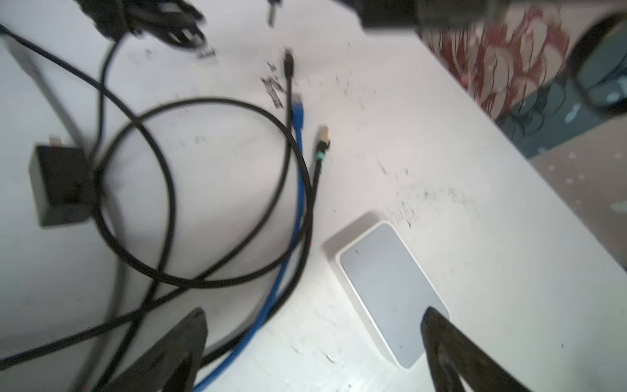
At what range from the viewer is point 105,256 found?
0.18 metres

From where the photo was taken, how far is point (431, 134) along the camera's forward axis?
30.5 cm

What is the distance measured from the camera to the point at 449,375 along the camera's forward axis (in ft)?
0.26

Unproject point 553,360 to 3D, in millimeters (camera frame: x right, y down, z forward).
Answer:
(250, 164, 228)

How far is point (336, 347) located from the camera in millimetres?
192

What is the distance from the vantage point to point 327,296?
0.671 ft

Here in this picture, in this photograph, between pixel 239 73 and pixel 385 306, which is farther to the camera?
pixel 239 73

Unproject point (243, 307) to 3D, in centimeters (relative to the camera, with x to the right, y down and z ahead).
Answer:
(-5.9, 9.2, 18.8)

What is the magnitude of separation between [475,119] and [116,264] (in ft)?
1.52

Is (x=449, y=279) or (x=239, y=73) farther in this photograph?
(x=239, y=73)

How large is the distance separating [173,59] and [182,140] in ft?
0.35

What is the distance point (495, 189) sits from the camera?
29.4cm

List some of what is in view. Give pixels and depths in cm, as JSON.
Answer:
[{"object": "black power adapter", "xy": [57, 183], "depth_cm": 16.0}]

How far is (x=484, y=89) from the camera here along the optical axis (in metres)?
0.40

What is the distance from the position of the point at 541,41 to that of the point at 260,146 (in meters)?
0.42

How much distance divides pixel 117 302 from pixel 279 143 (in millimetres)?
192

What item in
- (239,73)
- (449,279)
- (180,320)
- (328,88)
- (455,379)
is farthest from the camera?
(328,88)

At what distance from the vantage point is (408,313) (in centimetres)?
19.2
